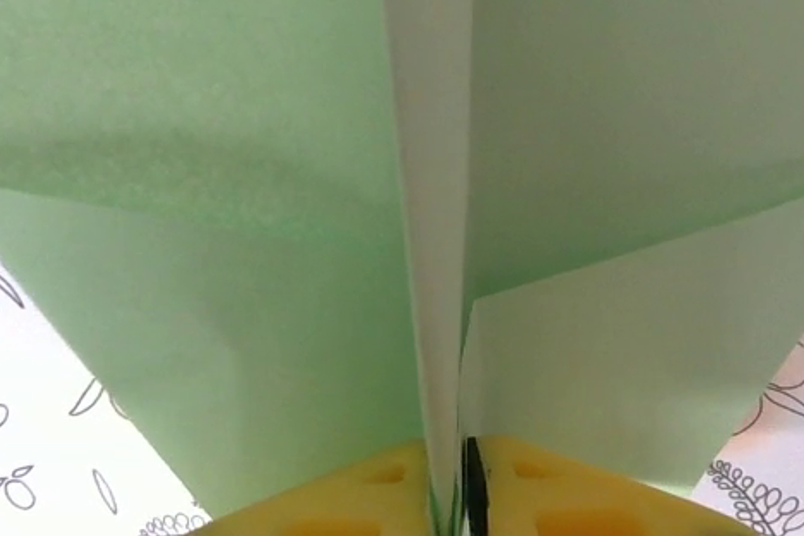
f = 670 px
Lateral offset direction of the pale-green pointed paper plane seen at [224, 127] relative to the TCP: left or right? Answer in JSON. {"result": "left"}
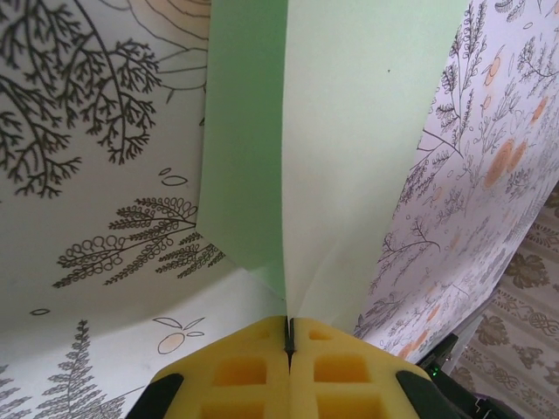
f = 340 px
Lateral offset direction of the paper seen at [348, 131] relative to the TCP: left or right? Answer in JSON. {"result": "right"}
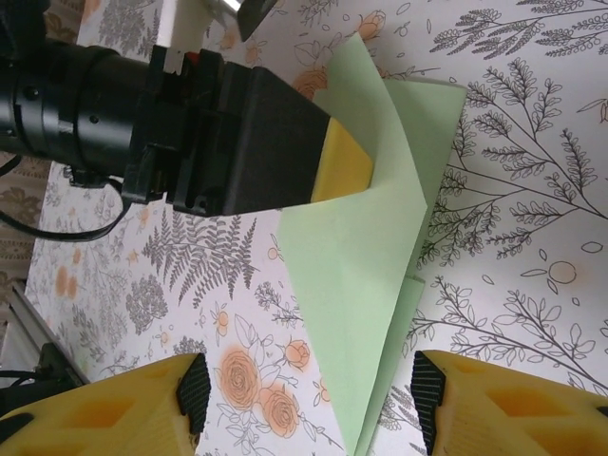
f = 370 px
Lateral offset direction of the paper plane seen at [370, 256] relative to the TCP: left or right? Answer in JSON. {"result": "right"}
